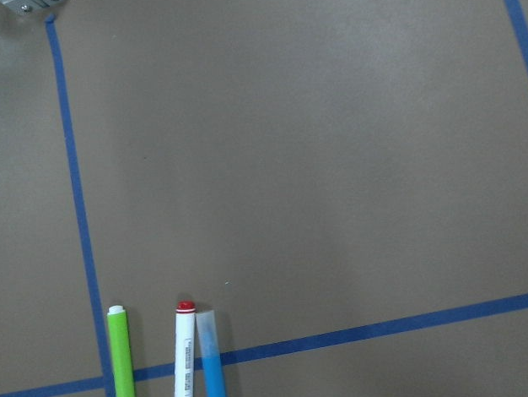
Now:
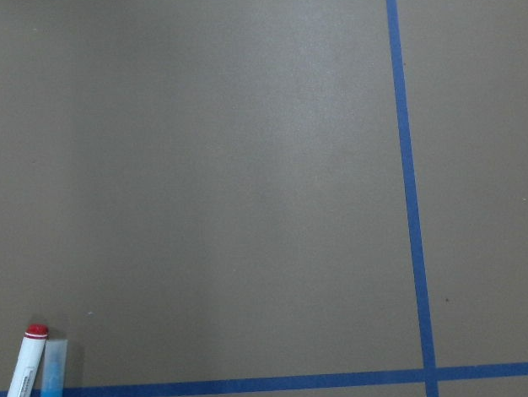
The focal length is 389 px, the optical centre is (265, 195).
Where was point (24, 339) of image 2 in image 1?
[177, 315]
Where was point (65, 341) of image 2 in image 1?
[211, 312]
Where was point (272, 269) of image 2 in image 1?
[394, 207]
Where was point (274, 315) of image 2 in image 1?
[408, 253]
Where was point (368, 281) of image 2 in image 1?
[509, 197]
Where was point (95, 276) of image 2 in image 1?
[223, 248]
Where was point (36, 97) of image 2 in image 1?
[130, 96]
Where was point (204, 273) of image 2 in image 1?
[324, 224]
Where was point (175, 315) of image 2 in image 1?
[305, 271]
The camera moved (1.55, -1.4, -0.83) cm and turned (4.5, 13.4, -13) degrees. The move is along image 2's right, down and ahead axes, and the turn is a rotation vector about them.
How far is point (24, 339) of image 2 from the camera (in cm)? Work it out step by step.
Same point in image 1: (177, 315)
Lens distortion: small
Without the rotation = (177, 315) rotated by (-4.5, -13.4, 13) degrees = (38, 326)
Parallax in x = 38 - 24 = 14 px
Pixels from centre = 38 - 265 = -227 px
Depth = (focal length * move right - pixels from centre * move ahead) / parallax = (389 * 1.55 - (-227) * (-0.83)) / 14 = (602.95 - 188.41) / 14 = 414.54 / 14 = 29.6 cm
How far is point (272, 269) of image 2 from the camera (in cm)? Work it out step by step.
Same point in image 1: (394, 207)
Lens distortion: small
Without the rotation = (394, 207) rotated by (-4.5, -13.4, 13) degrees = (291, 254)
Parallax in x = 291 - 272 = 19 px
Pixels from centre = 291 - 265 = 26 px
Depth = (focal length * move right - pixels from centre * move ahead) / parallax = (389 * 1.55 - 26 * (-0.83)) / 19 = (602.95 - (-21.58)) / 19 = 624.53 / 19 = 32.9 cm
